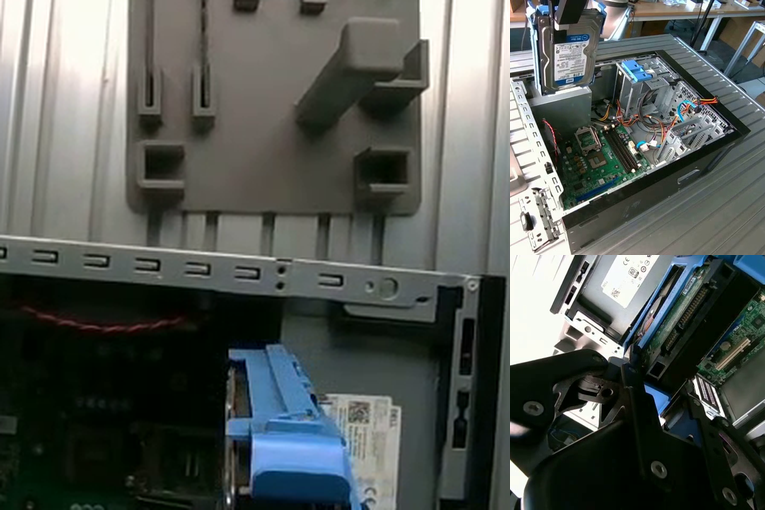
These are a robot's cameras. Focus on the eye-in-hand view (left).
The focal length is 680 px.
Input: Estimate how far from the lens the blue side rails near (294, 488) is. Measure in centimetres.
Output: Its depth is about 11.3 cm.
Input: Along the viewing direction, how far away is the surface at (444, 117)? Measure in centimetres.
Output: It's 49.9 cm away.
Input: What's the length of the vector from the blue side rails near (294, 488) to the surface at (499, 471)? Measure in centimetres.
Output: Straight line: 43.0 cm.
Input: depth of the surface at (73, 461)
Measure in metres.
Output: That's 0.436 m.
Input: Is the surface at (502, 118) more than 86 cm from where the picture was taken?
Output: no
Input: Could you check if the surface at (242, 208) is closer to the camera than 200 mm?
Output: no
